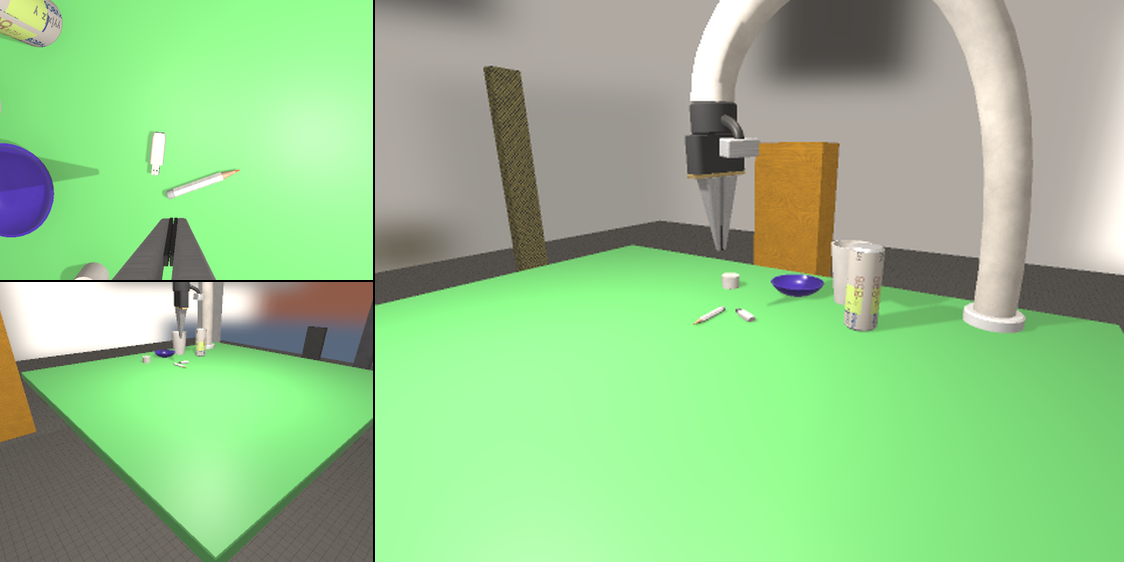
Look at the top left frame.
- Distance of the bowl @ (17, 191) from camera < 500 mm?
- Yes.
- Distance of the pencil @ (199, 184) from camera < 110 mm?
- No.
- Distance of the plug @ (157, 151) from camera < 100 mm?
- No.
